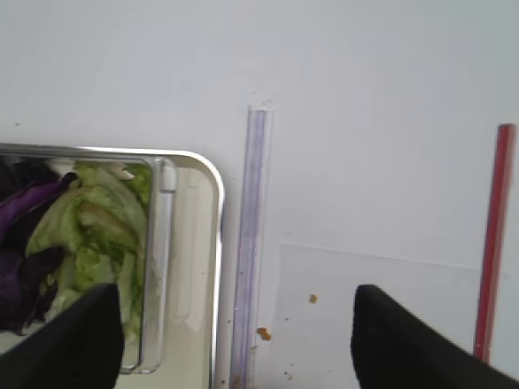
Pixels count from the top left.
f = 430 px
Approach-axis distance from fingertips to the red strip at (492, 259), please. (in cm)
16.4 centimetres
How far is the red strip at (492, 259) displaced sideways from the gripper fingers? (in cm)
right: 17.7 centimetres
